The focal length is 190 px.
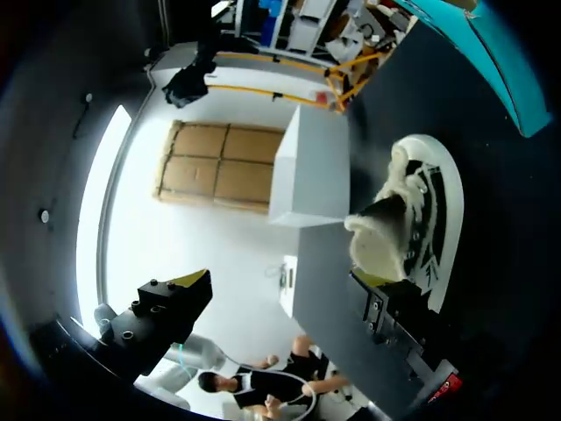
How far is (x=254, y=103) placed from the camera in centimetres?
181.8

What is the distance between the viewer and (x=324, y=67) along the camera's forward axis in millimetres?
1779

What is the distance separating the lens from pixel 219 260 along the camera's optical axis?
4.865 ft

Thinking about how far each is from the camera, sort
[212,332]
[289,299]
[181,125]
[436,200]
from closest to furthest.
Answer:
[436,200] → [289,299] → [212,332] → [181,125]

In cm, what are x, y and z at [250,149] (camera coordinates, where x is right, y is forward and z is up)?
(-26.5, 157.9, 51.8)

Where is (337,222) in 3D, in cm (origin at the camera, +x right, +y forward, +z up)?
(14.7, 46.8, -3.7)

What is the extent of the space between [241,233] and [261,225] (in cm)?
18.7

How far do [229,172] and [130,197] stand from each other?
1055 mm

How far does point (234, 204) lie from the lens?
148.0 centimetres

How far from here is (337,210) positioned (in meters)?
0.409

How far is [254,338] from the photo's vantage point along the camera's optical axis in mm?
1434

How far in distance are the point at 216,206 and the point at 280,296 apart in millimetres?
944

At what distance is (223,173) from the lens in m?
1.506

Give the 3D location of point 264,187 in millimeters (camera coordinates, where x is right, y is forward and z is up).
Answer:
(-131, 1524, 172)

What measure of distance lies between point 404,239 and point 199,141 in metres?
1.759

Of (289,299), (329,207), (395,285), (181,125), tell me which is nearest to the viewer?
(395,285)

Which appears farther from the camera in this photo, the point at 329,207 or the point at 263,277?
the point at 263,277

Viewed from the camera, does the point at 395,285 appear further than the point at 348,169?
No

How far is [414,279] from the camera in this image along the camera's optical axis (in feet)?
0.427

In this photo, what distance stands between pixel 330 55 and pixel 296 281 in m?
2.534

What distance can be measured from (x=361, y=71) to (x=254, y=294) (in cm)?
247.3

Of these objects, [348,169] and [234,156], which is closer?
[348,169]

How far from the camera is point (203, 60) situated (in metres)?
1.182
